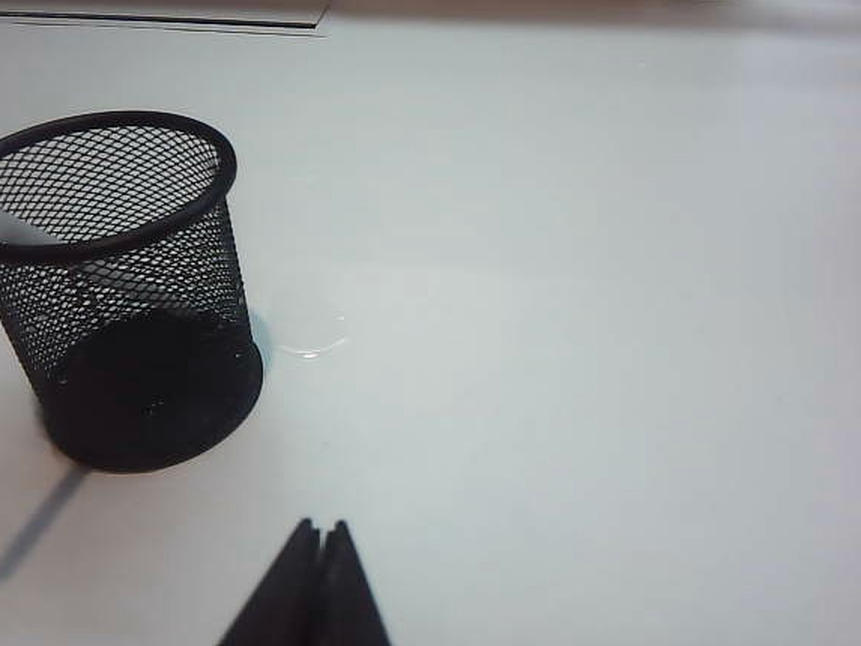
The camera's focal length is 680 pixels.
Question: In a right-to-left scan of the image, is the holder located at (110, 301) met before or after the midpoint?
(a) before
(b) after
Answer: (b)

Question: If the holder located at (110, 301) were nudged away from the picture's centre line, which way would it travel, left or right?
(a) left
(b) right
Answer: (a)

